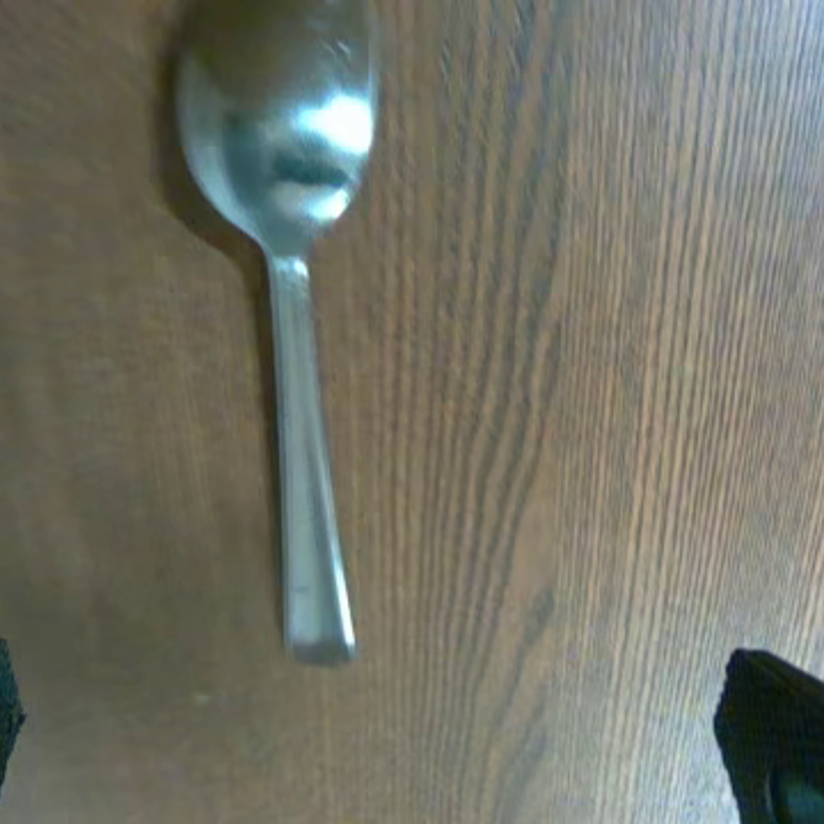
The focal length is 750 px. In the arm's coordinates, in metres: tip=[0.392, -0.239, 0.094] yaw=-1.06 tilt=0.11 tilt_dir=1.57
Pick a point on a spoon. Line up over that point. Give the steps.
Spoon: at (280, 56)
Where the gripper would land: (403, 401)
Offset right in the image ≈ -0.028 m
Offset up in the image ≈ 0.080 m
Image right, in the arm's axes = (cos(yaw), sin(yaw)) = (cos(-1.06), sin(-1.06)) = (0.489, -0.872)
Image up, in the arm's axes = (-sin(yaw), cos(yaw)) = (0.872, 0.489)
Move = offset right × image right + offset up × image up = -0.028 × (0.489, -0.872) + 0.080 × (0.872, 0.489) = (0.056, 0.064) m
Target = tip + move = (0.392, -0.239) + (0.056, 0.064) = (0.448, -0.175) m
Distance to move = √(0.056² + 0.064²) = 0.085 m
Lined up already (within 0.02 m)? 0.085 ≥ 0.02, so no
